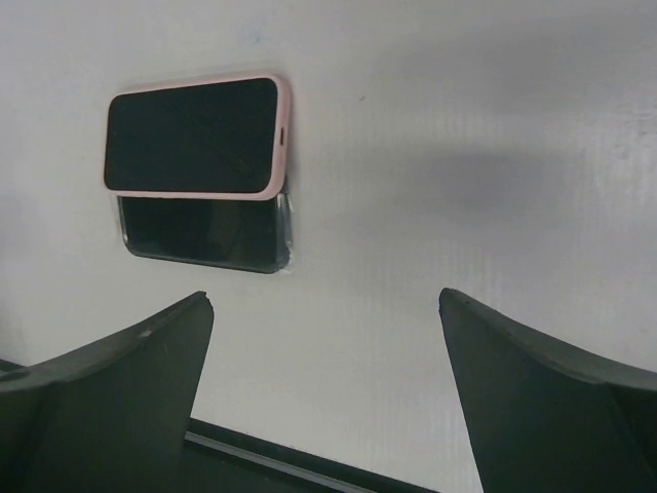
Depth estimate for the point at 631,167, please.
about 18.3cm
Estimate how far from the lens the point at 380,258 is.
about 24.8cm
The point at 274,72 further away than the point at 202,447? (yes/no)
no
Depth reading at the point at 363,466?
about 29.7cm
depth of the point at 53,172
about 35.8cm
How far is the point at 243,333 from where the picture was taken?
about 31.1cm
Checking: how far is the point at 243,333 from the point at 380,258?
about 13.1cm
